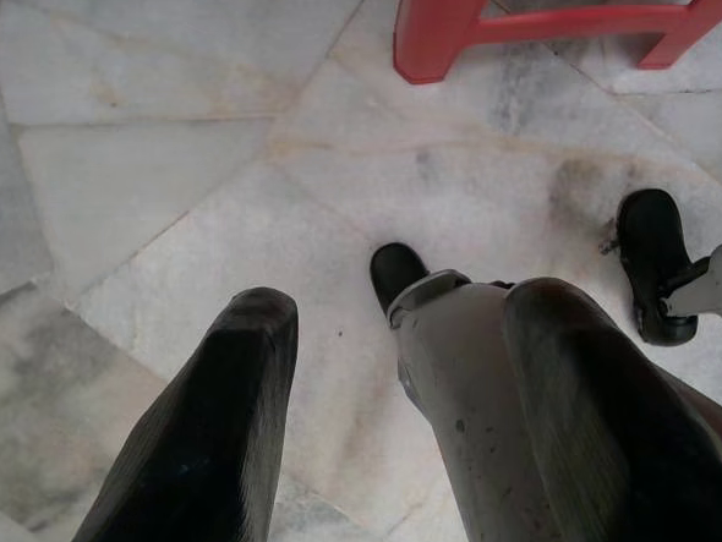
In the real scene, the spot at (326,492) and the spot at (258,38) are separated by 0.589 m, point to point.
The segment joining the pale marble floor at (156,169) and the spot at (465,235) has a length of 0.398 m.
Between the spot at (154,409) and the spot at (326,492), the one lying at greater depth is the spot at (326,492).
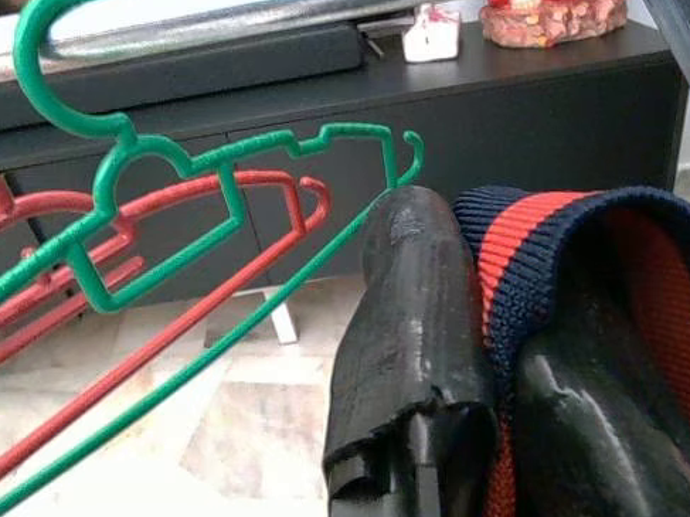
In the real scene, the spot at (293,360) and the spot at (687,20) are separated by 1.054 m, point to point.
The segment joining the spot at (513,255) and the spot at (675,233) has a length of 0.021 m.
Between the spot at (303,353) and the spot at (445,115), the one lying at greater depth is the spot at (303,353).
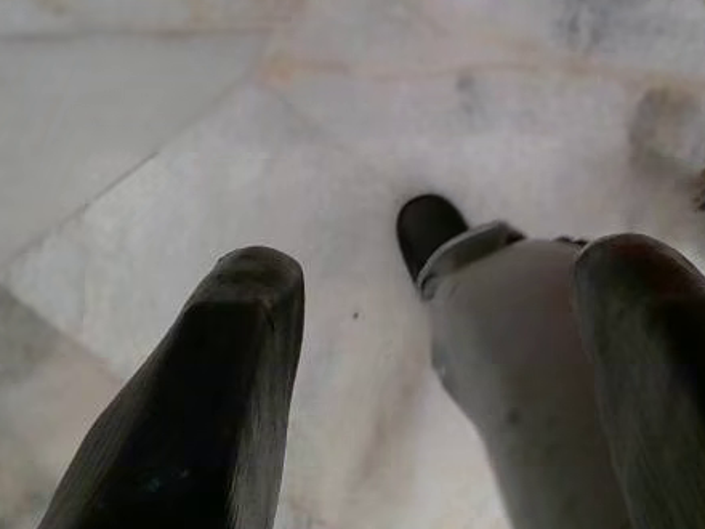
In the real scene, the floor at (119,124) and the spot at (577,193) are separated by 0.446 m, point to point.
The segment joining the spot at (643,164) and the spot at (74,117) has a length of 0.549 m.
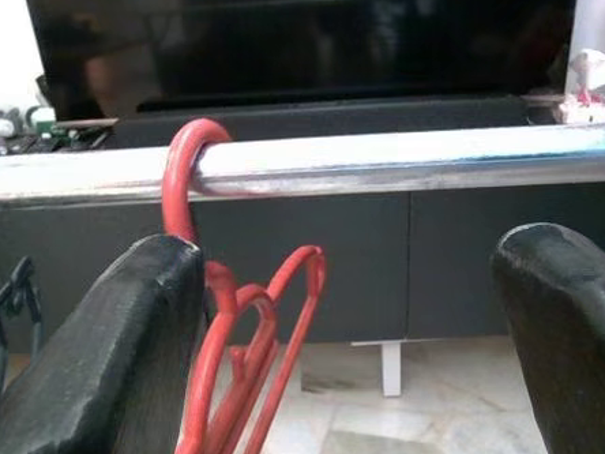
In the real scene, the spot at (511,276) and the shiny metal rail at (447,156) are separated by 0.138 m, point to point.
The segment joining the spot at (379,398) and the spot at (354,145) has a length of 1.038 m.
